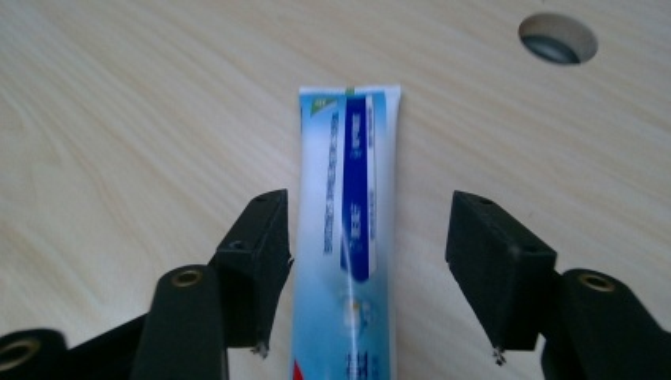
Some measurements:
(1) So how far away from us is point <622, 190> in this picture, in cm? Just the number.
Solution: 18
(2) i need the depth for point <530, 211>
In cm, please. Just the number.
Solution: 17
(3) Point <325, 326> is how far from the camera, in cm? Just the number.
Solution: 13
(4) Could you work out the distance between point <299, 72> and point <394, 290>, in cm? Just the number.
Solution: 14
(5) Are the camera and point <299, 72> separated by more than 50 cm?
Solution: no
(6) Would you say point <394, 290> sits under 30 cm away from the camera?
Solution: yes
